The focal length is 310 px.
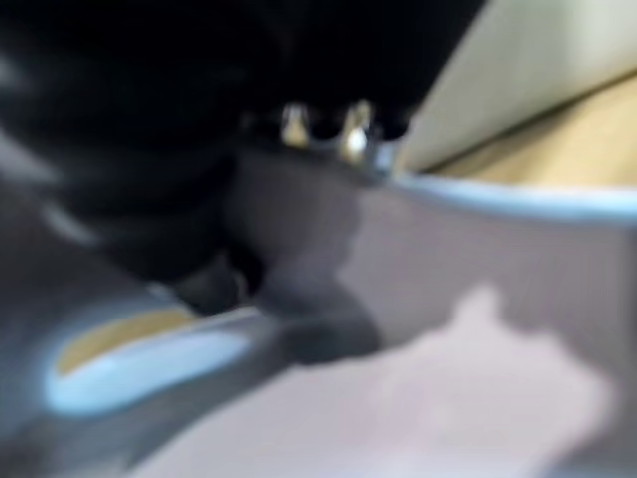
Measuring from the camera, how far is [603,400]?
7.5 centimetres

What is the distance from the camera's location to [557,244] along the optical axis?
79 millimetres

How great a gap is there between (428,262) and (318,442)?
58mm

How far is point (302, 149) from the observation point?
91mm

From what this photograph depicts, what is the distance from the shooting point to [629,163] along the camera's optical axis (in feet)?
0.426

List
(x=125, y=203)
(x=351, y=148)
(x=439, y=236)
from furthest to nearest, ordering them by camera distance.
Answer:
(x=351, y=148) → (x=439, y=236) → (x=125, y=203)

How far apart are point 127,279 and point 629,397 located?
13.8 centimetres

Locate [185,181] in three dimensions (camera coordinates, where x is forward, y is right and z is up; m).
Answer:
(0.063, -0.023, 0.014)

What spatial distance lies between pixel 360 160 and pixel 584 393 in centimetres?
9.3

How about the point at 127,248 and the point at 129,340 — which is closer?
the point at 127,248

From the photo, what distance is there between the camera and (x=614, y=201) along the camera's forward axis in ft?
0.302

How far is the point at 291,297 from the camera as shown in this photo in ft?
0.339

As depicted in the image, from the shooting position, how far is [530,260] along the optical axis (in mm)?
80

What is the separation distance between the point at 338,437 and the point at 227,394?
0.038 metres

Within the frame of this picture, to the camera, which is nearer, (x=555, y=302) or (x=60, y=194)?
(x=60, y=194)

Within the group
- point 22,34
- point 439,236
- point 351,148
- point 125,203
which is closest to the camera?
point 22,34

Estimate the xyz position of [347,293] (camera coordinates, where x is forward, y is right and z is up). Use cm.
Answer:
(9.3, 1.3, -1.2)

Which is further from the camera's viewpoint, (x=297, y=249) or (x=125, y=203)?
(x=297, y=249)

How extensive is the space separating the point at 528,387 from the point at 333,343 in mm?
51

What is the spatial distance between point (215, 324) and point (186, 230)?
55 millimetres

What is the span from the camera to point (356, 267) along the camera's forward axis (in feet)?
0.295

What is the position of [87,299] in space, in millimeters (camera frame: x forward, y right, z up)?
(102, -70, -15)

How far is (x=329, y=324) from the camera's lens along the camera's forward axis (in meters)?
0.100
